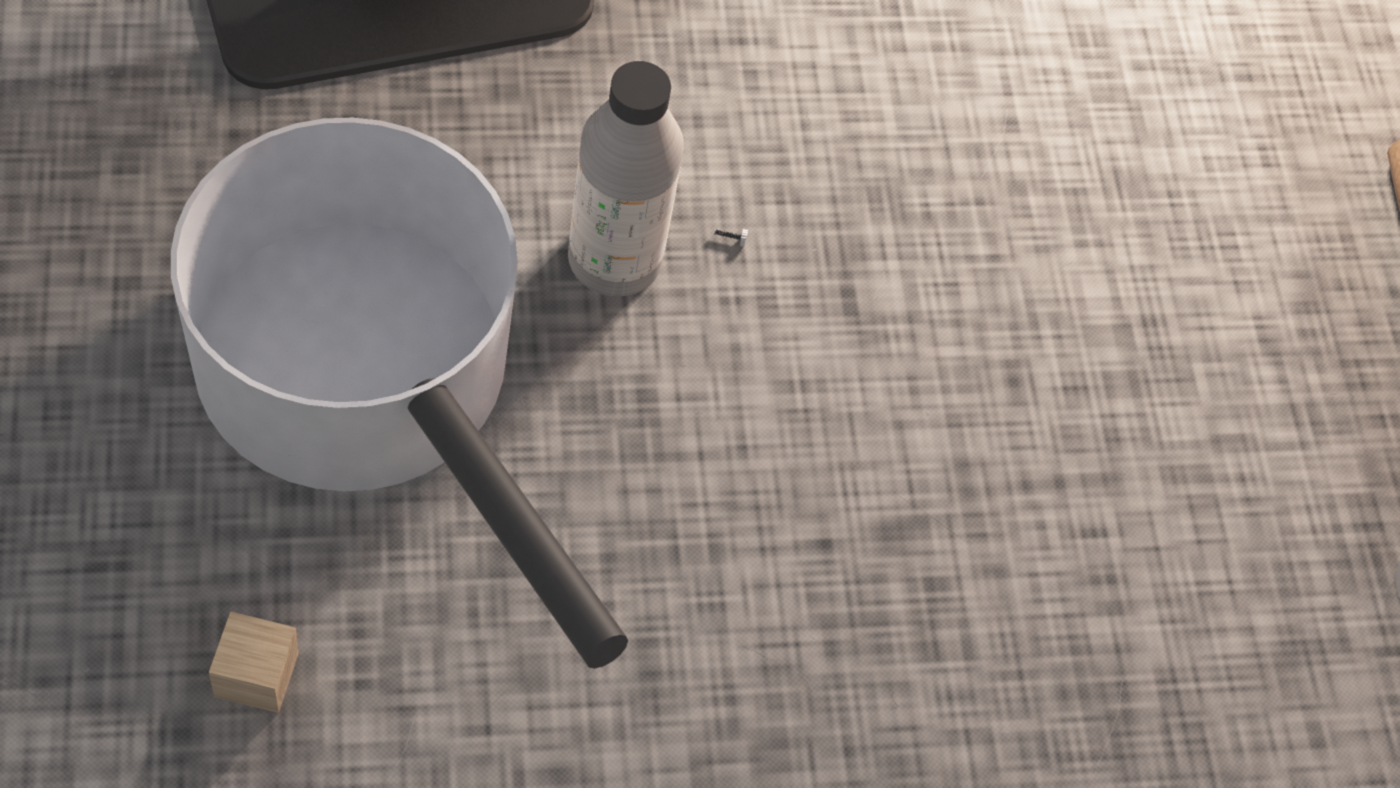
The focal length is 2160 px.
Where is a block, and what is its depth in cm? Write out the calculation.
Position in the image: (254, 662)
Edges: (243, 703), (264, 620)
Size in pixels = √((264 - 243)² + (703 - 620)²) = 86 px
True size ≈ 4.1 cm
Distance = focal length × true size / size in pixels = 2160 × 4.1 / 86 = 103.0 cm
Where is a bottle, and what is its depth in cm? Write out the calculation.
Position in the image: (626, 184)
Edges: (577, 169), (676, 187)
Size in pixels = √((676 - 577)² + (187 - 169)²) = 101 px
True size ≈ 5.2 cm
Distance = focal length × true size / size in pixels = 2160 × 5.2 / 101 = 111.2 cm
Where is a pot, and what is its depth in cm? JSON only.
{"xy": [366, 315], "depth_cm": 116.1}
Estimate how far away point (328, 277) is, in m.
1.170
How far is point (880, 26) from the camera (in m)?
1.304
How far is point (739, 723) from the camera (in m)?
1.077
